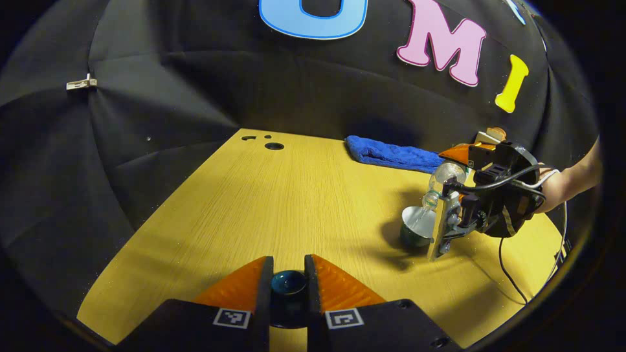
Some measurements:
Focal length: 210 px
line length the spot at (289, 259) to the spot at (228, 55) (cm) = 59.8
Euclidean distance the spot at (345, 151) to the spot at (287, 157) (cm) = 20.0
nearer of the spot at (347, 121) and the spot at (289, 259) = spot at (289, 259)
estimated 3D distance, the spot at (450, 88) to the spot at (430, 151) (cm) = 29.4
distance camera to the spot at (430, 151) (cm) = 73.8
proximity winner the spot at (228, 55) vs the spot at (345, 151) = spot at (228, 55)
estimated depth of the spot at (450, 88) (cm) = 54.4
